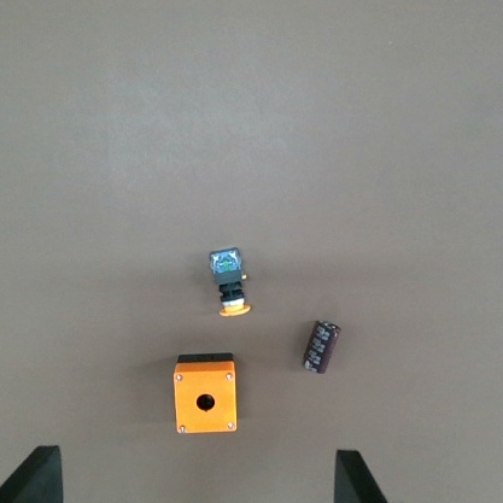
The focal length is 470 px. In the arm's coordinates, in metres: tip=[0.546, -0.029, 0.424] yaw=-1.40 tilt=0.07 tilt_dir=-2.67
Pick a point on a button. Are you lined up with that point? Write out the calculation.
Button: at (229, 282)
Going straight down, the gripper lands at: (214, 277)
Gap right in the image ≈ 0.019 m
Gap up in the image ≈ -0.003 m
Image right, in the arm's axes = (cos(yaw), sin(yaw)) = (cos(-1.40), sin(-1.40)) = (0.170, -0.985)
Image up, in the arm's axes = (-sin(yaw), cos(yaw)) = (0.985, 0.170)
Move = gap right · image right + gap up · image up = 0.019 · (0.170, -0.985) + (-0.003) · (0.985, 0.170) = (0.000, -0.019) m
New position = tip + move = (0.546, -0.029) + (0.000, -0.019) = (0.546, -0.048) m
Length of the move = √(0.000² + (-0.019)²) = 0.019 m
Lined up (within 0.02 m)? 0.019 < 0.02, so yes
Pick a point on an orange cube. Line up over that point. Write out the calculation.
Orange cube: at (206, 395)
Going straight down, the gripper lands at: (214, 277)
Gap right in the image ≈ -0.010 m
Gap up in the image ≈ -0.135 m
Image right, in the arm's axes = (cos(yaw), sin(yaw)) = (cos(-1.40), sin(-1.40)) = (0.170, -0.985)
Image up, in the arm's axes = (-sin(yaw), cos(yaw)) = (0.985, 0.170)
Move = gap right · image right + gap up · image up = -0.010 · (0.170, -0.985) + (-0.135) · (0.985, 0.170) = (-0.135, -0.013) m
New position = tip + move = (0.546, -0.029) + (-0.135, -0.013) = (0.411, -0.042) m
Length of the move = √((-0.135)² + (-0.013)²) = 0.136 m
Lined up before moving (within 0.02 m)? 0.136 ≥ 0.02, so no
